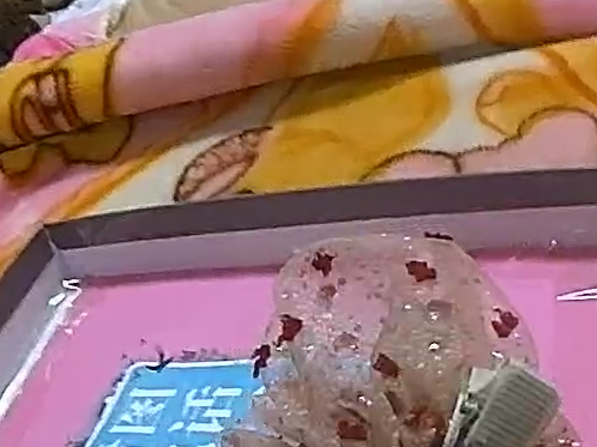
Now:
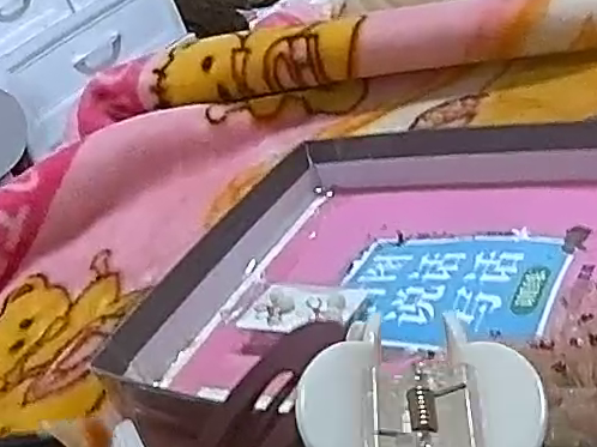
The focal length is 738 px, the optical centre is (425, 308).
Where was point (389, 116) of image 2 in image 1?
[155, 164]
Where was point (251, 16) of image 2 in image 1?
[40, 25]
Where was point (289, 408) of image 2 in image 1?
out of view
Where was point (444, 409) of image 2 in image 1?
out of view
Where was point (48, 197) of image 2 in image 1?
out of view
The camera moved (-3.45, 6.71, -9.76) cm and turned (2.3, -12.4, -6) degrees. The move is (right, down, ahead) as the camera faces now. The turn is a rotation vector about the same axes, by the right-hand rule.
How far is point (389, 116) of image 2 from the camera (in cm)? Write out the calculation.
Same point in image 1: (155, 164)
Lens distortion: too large to triangulate
Depth by eye ≈ 57.4 cm
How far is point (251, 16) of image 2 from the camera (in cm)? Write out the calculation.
Same point in image 1: (40, 25)
Lens distortion: too large to triangulate
Depth by eye ≈ 174.5 cm
